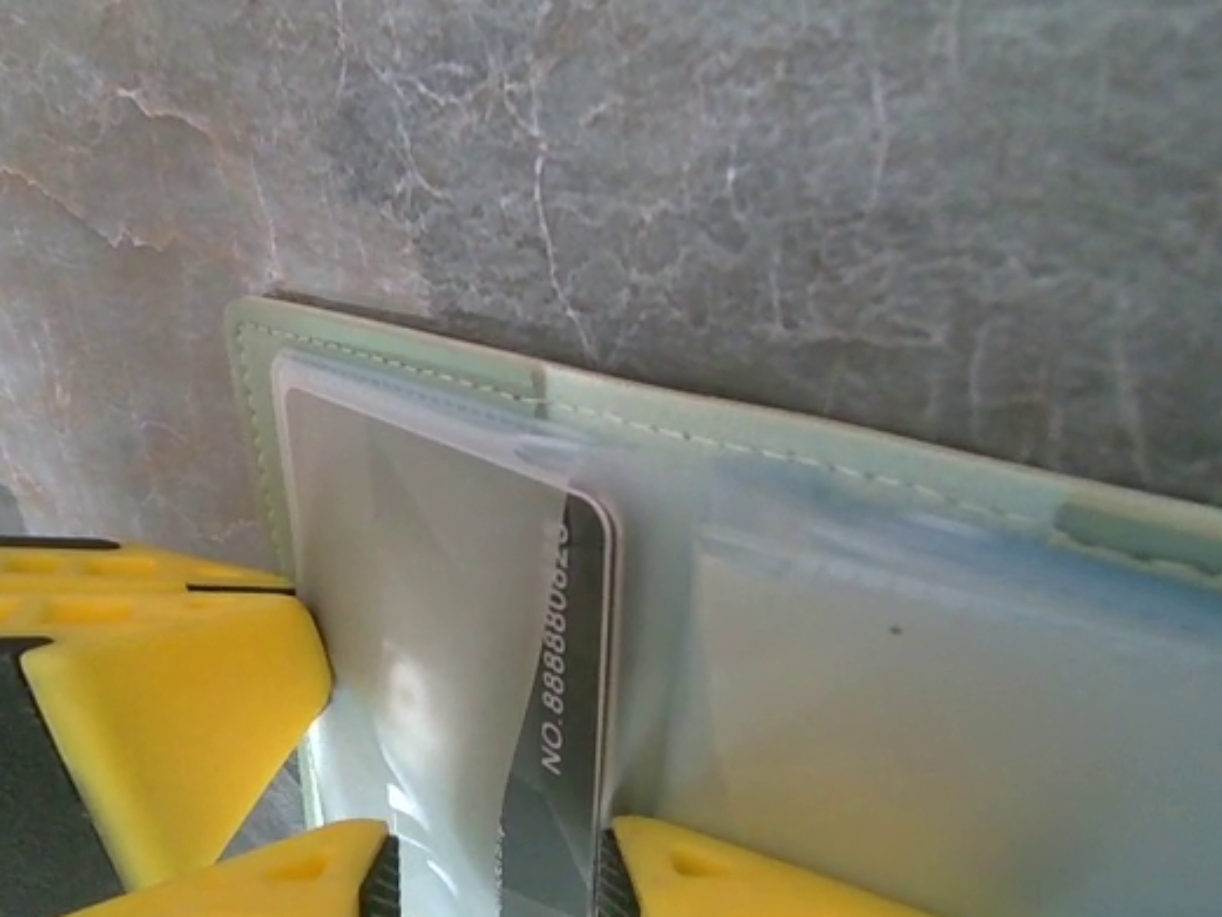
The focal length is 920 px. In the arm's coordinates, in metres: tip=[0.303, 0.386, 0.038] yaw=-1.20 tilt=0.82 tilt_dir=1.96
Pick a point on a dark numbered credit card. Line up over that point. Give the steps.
Dark numbered credit card: at (578, 664)
Where the gripper would land: (554, 817)
Gap right in the picture ≈ 0.001 m
Gap up in the picture ≈ 0.019 m
Picture right, in the arm's axes = (cos(yaw), sin(yaw)) = (cos(-1.20), sin(-1.20)) = (0.362, -0.932)
Picture up, in the arm's axes = (-sin(yaw), cos(yaw)) = (0.932, 0.362)
Move = gap right × picture right + gap up × picture up = 0.001 × (0.362, -0.932) + 0.019 × (0.932, 0.362) = (0.018, 0.006) m
Goal = tip + move = (0.303, 0.386) + (0.018, 0.006) = (0.321, 0.392) m
Distance to move = √(0.018² + 0.006²) = 0.019 m
Lined up already (within 0.02 m)? 0.019 < 0.02, so yes
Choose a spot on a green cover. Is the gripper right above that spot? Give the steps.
Green cover: at (838, 456)
Where the gripper would land: (554, 817)
Gap right in the picture ≈ 0.021 m
Gap up in the picture ≈ 0.046 m
Picture right, in the arm's axes = (cos(yaw), sin(yaw)) = (cos(-1.20), sin(-1.20)) = (0.362, -0.932)
Picture up, in the arm's axes = (-sin(yaw), cos(yaw)) = (0.932, 0.362)
Move = gap right × picture right + gap up × picture up = 0.021 × (0.362, -0.932) + 0.046 × (0.932, 0.362) = (0.050, -0.003) m
Goal = tip + move = (0.303, 0.386) + (0.050, -0.003) = (0.353, 0.383) m
Distance to move = √(0.050² + (-0.003)²) = 0.050 m
Lined up (within 0.02 m)? 0.050 ≥ 0.02, so no
